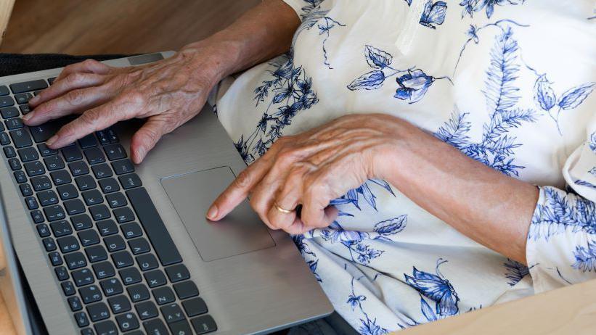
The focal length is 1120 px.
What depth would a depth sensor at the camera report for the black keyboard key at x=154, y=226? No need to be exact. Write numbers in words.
one hundred twelve centimetres
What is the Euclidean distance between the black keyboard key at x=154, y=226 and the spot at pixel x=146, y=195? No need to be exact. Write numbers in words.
five centimetres
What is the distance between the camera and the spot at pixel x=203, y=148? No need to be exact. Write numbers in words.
one hundred twenty-four centimetres
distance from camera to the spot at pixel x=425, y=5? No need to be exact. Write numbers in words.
one hundred eighteen centimetres
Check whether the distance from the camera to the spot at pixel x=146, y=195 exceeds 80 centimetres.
yes
